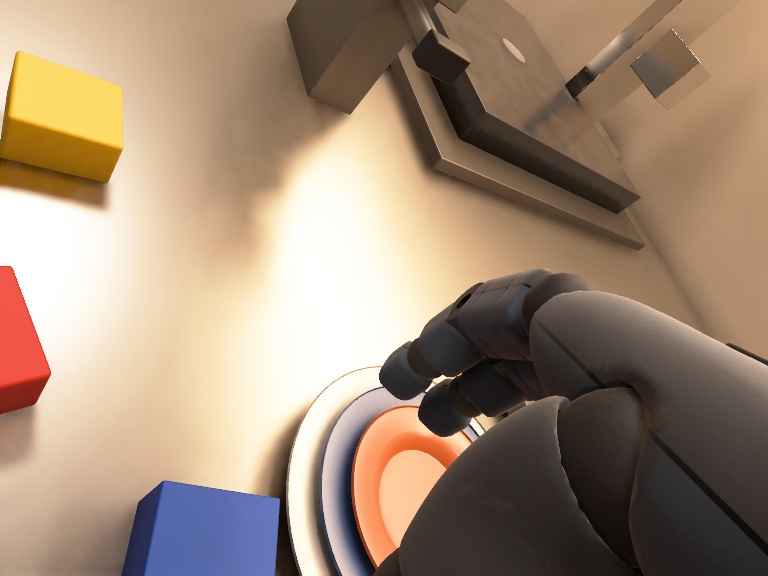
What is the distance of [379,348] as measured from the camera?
35.5 cm

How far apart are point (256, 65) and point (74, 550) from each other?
387 millimetres

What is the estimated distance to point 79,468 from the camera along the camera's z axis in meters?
0.209

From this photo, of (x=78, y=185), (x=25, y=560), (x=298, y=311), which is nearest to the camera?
(x=25, y=560)

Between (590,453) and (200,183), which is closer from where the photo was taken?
(590,453)

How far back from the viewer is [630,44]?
821 millimetres

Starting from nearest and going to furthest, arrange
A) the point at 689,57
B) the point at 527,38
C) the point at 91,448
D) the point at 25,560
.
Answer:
the point at 25,560, the point at 91,448, the point at 689,57, the point at 527,38

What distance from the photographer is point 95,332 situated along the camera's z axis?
242 millimetres

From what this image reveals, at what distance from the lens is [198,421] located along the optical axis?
25.0 cm

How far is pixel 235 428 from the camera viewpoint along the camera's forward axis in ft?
0.852

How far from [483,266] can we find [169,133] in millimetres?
302

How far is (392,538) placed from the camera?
264 millimetres

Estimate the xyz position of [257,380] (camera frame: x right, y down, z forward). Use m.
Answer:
(-0.068, 0.050, 0.282)

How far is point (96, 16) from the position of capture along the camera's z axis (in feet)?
1.176

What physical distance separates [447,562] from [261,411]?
0.709 feet

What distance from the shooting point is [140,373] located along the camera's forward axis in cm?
24.5

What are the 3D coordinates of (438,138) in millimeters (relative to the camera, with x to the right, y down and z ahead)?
(58, -158, 553)

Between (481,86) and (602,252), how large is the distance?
31.4cm

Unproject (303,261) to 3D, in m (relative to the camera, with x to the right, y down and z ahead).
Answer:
(-0.055, -0.018, 0.355)

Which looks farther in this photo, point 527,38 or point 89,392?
point 527,38

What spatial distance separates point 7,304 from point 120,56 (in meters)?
0.227

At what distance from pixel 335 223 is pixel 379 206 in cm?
6.5

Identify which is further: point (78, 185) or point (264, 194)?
point (264, 194)
